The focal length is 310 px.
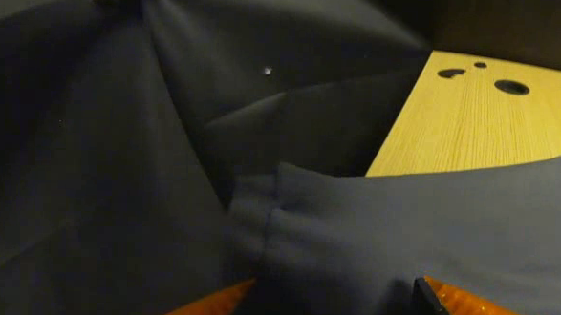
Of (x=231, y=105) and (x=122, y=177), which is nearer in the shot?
(x=122, y=177)

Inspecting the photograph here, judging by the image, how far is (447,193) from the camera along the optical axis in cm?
19.6

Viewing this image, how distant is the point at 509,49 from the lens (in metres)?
0.368

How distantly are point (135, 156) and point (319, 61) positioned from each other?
342mm

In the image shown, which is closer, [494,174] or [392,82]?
[494,174]

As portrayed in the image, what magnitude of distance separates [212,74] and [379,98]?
290 mm

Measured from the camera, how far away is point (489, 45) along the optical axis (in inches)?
15.16

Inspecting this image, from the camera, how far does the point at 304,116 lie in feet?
1.758

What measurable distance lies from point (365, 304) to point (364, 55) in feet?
1.462

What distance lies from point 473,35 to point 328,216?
428mm

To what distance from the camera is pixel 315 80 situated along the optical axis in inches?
20.00

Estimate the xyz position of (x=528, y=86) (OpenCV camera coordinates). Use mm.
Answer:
(349, -117, 320)

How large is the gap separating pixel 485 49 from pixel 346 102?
271 millimetres

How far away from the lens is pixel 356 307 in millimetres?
147

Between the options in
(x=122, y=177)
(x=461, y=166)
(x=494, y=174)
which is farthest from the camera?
(x=122, y=177)

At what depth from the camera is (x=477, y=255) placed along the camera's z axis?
15.4 cm

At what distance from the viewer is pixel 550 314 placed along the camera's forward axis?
98mm

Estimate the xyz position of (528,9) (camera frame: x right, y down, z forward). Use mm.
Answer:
(352, -254, 287)

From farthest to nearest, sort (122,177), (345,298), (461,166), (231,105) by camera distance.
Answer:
1. (231,105)
2. (122,177)
3. (461,166)
4. (345,298)

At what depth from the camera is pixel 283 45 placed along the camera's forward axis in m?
0.467

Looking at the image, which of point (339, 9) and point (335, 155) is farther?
point (335, 155)

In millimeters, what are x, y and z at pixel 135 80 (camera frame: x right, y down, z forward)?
(-221, -124, 407)

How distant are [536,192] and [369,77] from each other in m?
0.377
